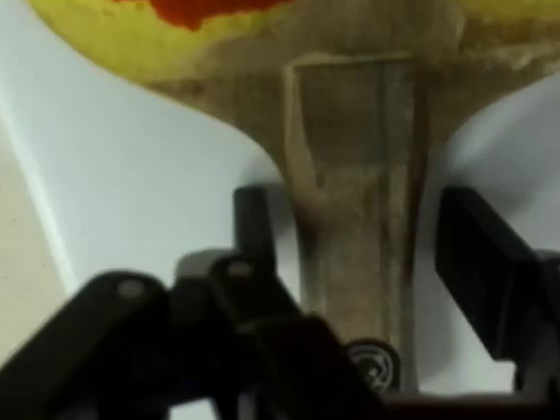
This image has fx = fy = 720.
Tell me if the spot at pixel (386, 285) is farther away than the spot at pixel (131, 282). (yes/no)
yes
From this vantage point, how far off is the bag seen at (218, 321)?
I don't see the bag anywhere in the frame.
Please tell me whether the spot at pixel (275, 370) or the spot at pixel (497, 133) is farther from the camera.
The spot at pixel (497, 133) is more distant.
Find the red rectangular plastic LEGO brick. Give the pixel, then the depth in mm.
I can't find the red rectangular plastic LEGO brick in this picture.
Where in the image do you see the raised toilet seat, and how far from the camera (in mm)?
I can't tell, because I don't see any raised toilet seat.
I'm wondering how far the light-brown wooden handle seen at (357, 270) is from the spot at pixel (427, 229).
~19mm
